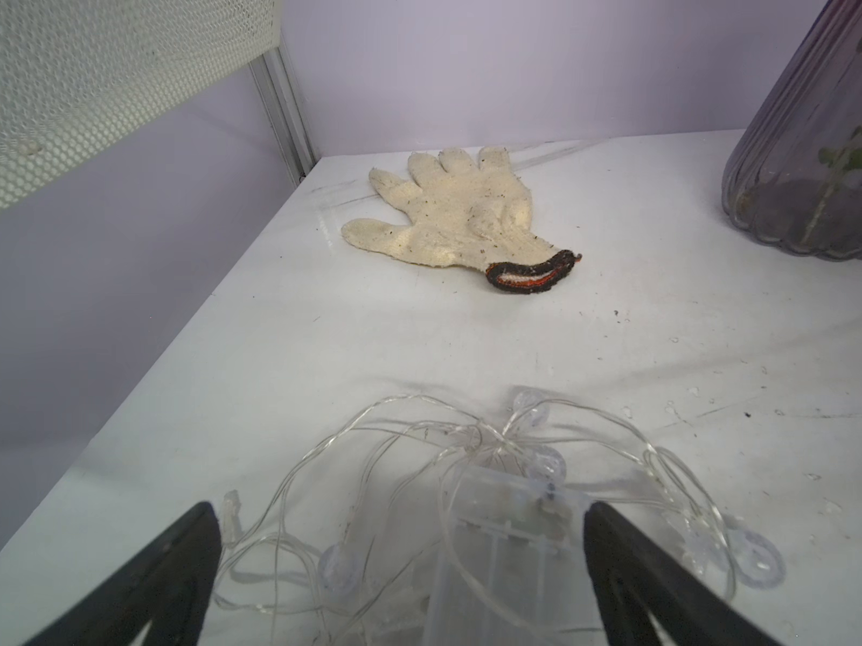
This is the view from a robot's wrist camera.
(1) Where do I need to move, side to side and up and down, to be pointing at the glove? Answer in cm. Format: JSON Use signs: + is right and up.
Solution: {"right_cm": 4.7, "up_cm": 2.9}
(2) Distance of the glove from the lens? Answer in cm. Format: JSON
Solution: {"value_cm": 30.3}
